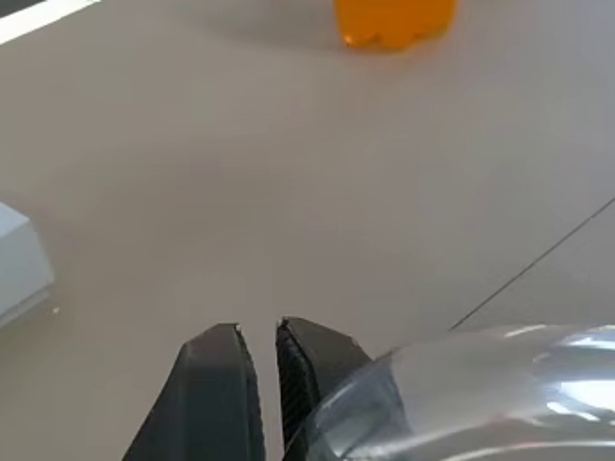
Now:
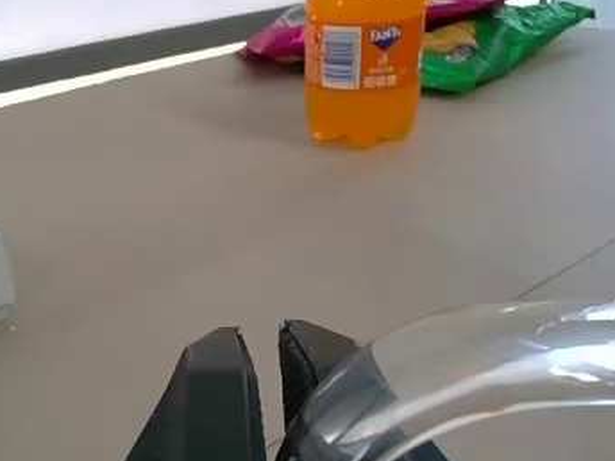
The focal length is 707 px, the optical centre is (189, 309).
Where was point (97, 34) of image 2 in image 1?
out of view
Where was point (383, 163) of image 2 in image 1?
[423, 67]
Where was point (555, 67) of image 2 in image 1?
out of view
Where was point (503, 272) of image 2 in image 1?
[561, 196]
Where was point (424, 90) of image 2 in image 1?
out of view
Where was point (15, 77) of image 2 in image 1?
out of view
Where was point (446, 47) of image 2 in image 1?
out of view
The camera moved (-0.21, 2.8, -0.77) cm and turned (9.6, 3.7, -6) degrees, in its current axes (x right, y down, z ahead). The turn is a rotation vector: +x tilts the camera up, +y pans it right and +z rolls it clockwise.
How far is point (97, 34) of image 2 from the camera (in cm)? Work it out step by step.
In image 1: out of view, so can't triangulate
Depth by eye ≈ 67.5 cm
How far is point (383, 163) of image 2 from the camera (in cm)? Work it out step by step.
In image 1: (423, 67)
Lens distortion: small
Without the rotation = (423, 67) rotated by (-9.6, -3.7, 6) degrees = (382, 218)
Parallax in y = 218 - 163 = 55 px
Pixels from centre = 218 - 309 = -91 px
Depth = (focal length × move down - pixels from centre × move ahead) / parallax = (707 × 2.8 - (-91) × (-0.77)) / 55 = (1979.6 - 70.07) / 55 = 1909.53 / 55 = 34.7 cm
